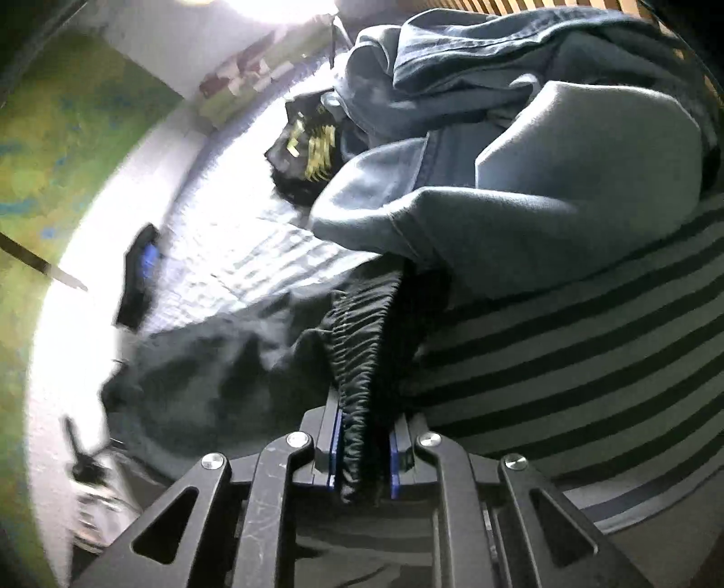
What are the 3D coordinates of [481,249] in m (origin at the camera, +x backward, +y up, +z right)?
(-0.113, 0.027, 0.052)

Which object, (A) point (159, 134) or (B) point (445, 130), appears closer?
(B) point (445, 130)

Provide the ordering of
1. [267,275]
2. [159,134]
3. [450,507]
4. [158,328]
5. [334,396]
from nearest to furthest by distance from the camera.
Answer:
1. [450,507]
2. [334,396]
3. [267,275]
4. [158,328]
5. [159,134]

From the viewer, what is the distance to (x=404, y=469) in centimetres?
6.8

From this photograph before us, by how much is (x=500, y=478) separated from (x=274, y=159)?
0.370 metres

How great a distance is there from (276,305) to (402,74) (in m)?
0.212

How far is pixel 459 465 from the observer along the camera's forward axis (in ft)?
0.209

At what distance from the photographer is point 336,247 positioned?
8.90 inches

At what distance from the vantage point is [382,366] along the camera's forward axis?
10.0 cm

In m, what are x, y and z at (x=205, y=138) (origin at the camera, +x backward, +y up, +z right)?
(-1.162, 0.967, -0.885)

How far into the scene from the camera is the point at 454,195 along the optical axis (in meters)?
0.099

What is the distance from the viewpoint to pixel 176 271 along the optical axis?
1.556ft

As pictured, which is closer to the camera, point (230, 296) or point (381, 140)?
point (381, 140)

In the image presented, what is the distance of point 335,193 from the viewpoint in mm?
156

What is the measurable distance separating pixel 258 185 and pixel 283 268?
207mm

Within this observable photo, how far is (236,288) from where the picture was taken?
0.298 metres

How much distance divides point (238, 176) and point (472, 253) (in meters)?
0.501

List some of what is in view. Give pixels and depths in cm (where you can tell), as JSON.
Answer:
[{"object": "slatted wooden headboard", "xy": [520, 6]}, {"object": "striped bedcover", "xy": [588, 362], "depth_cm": 10.2}]
